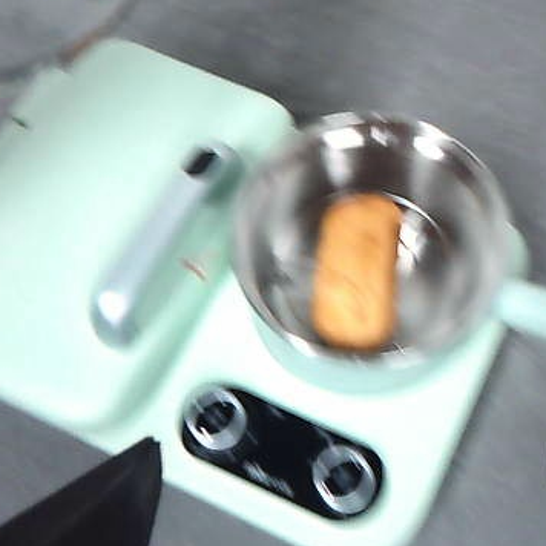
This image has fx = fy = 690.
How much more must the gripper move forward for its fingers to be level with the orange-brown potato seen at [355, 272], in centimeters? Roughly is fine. about 25 centimeters
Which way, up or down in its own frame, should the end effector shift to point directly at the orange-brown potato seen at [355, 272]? down
